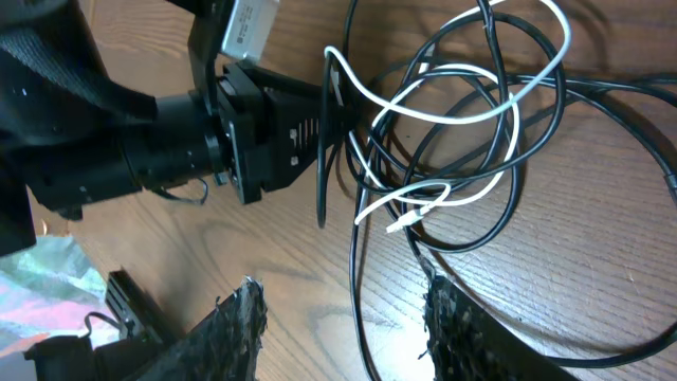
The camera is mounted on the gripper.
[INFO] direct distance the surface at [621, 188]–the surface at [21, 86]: 29.5 centimetres
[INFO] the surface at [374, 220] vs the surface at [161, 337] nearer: the surface at [374, 220]
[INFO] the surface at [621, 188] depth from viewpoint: 18.4 centimetres
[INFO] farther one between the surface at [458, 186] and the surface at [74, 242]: the surface at [74, 242]
